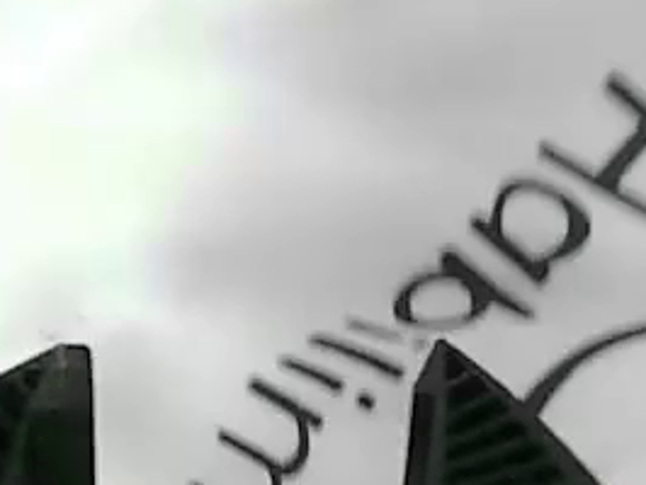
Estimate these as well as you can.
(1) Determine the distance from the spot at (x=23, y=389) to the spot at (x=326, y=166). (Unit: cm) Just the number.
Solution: 5.8
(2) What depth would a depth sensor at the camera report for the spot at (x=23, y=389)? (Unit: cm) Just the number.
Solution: 11.2
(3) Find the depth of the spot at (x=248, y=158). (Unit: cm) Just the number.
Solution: 15.3
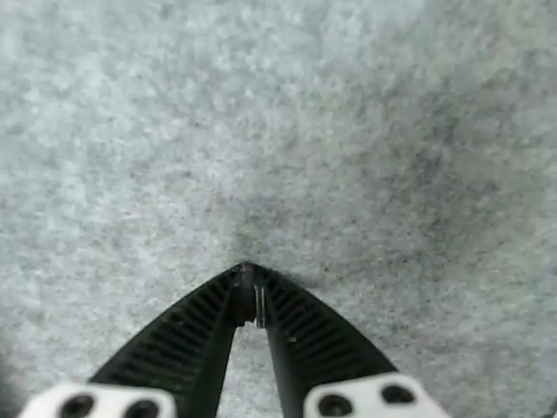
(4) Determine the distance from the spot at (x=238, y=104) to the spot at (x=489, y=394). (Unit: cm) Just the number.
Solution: 13.1
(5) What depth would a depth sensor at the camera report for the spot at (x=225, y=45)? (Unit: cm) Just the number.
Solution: 8.6
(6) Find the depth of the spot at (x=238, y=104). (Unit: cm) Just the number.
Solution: 9.3
